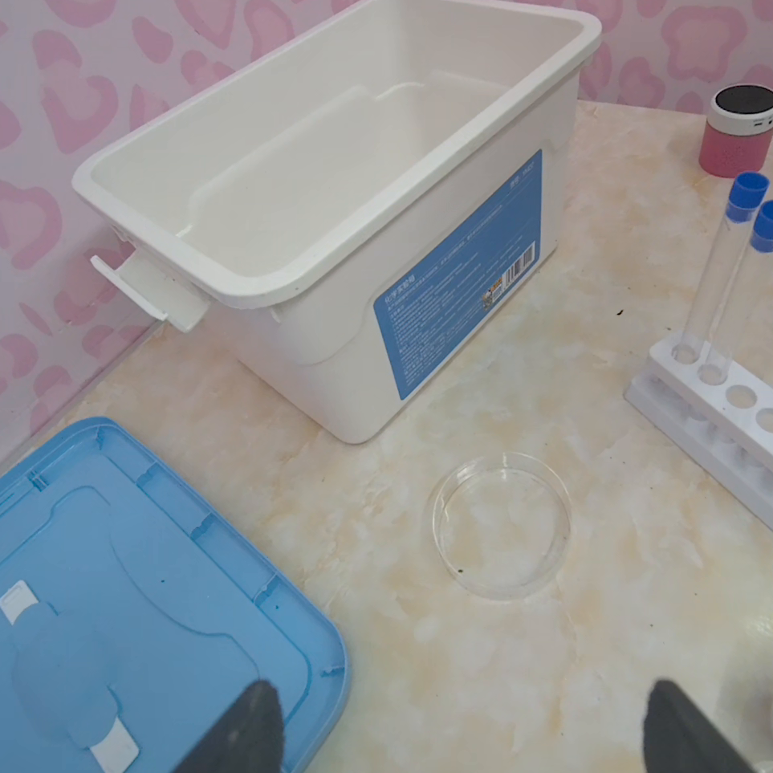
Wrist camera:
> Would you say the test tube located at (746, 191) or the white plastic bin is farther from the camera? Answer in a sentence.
Between the test tube located at (746, 191) and the white plastic bin, the one lying at greater depth is the white plastic bin.
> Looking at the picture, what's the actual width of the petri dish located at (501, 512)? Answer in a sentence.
For the petri dish located at (501, 512), the width is 9.2 centimetres.
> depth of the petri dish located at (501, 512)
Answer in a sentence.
The camera is separated from the petri dish located at (501, 512) by 36.4 centimetres.
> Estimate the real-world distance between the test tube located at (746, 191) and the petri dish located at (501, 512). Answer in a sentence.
Measured point to point, the test tube located at (746, 191) and the petri dish located at (501, 512) are 22.4 centimetres apart.
